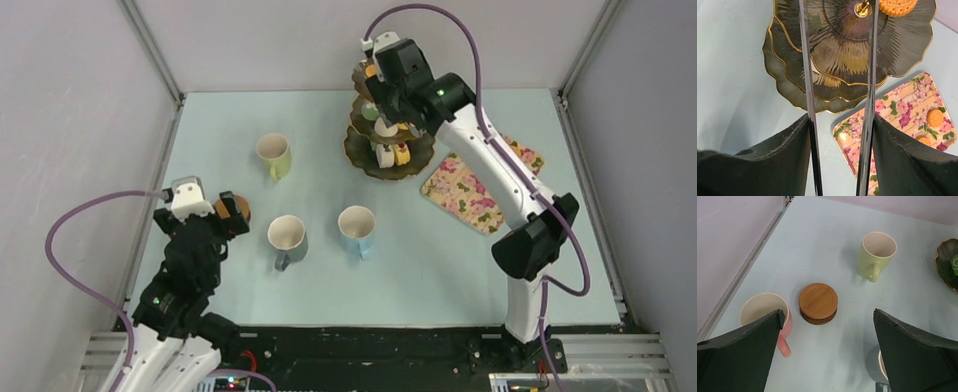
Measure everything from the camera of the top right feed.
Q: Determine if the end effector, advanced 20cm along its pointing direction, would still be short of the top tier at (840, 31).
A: No
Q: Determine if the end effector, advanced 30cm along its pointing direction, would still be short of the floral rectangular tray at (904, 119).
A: No
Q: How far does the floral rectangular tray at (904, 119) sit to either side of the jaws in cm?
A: Right: 15.6cm
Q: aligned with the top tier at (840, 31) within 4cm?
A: Yes
